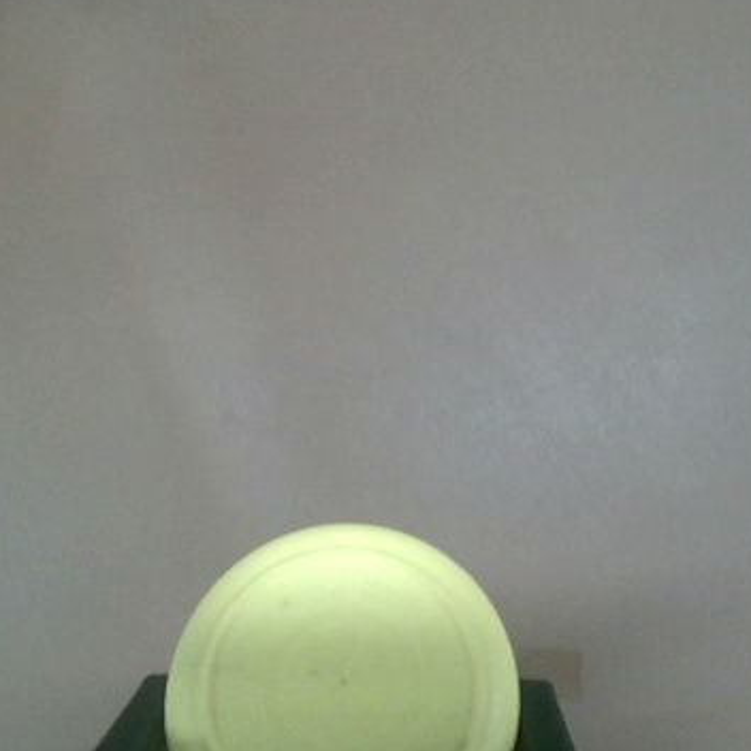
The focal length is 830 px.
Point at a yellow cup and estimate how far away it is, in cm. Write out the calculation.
Pixel: (344, 681)
Edge pixels: (167, 725), (515, 725)
Span in the image = 515 − 167 = 348 px
Physical span ≈ 5.2 cm
Depth = focal length × physical span / span in the image = 830 × 5.2 / 348 = 12.4 cm
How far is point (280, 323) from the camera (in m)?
0.422
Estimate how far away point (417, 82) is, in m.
0.426
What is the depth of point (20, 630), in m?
0.422
